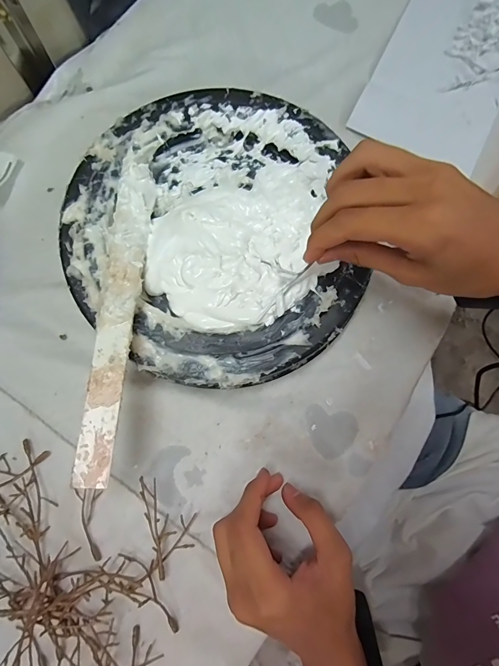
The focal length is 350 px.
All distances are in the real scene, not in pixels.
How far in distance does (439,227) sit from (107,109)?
1.186 ft

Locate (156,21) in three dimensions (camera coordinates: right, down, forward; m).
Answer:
(-0.112, -0.377, 0.420)

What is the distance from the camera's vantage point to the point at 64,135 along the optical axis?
362 millimetres

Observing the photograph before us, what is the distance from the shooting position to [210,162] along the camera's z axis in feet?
1.093

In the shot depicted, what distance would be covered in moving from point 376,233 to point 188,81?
325 millimetres

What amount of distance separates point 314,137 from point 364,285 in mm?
150

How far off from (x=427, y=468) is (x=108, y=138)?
1.506ft

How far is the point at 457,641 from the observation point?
261mm

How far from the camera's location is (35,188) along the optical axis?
0.348m

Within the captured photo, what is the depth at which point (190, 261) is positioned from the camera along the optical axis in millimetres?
289

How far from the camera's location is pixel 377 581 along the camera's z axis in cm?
35.6

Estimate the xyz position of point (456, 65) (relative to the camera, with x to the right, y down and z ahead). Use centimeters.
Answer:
(23.7, -30.7, 39.9)

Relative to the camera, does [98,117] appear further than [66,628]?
Yes

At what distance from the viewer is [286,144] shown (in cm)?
32.4

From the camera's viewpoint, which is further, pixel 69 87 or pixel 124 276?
pixel 69 87

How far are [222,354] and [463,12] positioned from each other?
502mm

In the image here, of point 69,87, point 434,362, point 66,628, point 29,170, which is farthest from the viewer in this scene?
point 434,362

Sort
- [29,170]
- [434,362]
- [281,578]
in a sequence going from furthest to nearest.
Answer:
[434,362] → [29,170] → [281,578]

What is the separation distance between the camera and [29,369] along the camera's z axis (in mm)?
321

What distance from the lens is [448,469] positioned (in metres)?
0.379

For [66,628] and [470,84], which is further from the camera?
[470,84]

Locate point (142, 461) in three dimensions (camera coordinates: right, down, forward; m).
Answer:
(-0.096, 0.115, 0.311)

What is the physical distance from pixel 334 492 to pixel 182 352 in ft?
0.583
